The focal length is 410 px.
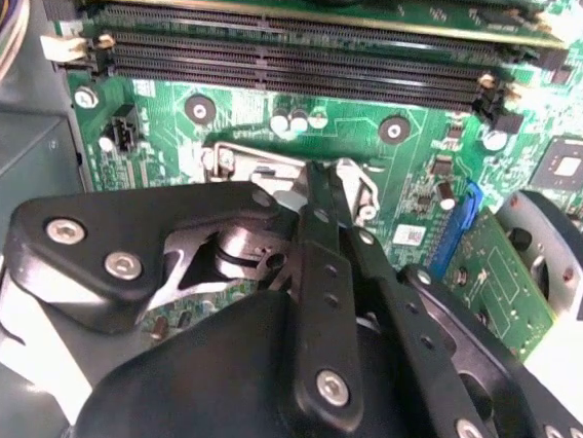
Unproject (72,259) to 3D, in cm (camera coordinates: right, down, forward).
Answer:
(-3.7, 0.7, 6.7)

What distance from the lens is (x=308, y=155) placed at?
167 millimetres

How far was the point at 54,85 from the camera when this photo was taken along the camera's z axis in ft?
0.53

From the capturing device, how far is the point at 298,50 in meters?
0.14

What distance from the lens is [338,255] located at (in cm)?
10.0

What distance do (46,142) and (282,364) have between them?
0.14m

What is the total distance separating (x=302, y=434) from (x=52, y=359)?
0.04 m

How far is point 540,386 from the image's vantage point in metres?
0.10

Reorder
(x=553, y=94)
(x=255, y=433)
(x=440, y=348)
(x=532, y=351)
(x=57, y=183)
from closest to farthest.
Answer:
1. (x=255, y=433)
2. (x=440, y=348)
3. (x=532, y=351)
4. (x=553, y=94)
5. (x=57, y=183)

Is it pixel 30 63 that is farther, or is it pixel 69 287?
pixel 30 63

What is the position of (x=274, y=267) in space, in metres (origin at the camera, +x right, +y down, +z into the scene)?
(-0.005, 0.014, 0.114)

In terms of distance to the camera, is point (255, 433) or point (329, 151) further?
point (329, 151)

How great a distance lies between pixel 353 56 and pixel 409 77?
0.069ft

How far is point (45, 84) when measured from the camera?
16.2 centimetres

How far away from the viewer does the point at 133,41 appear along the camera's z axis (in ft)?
0.45

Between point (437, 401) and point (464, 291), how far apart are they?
0.11 meters

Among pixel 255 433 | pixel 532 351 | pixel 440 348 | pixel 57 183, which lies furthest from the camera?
pixel 57 183

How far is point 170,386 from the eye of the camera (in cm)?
6.2

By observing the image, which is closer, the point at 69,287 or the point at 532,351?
the point at 69,287

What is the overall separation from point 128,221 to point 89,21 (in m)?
0.09

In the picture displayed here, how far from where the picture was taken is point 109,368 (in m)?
0.07

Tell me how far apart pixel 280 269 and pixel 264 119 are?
7.1cm

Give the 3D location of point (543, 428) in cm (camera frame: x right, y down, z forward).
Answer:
(5.1, 4.2, 8.2)
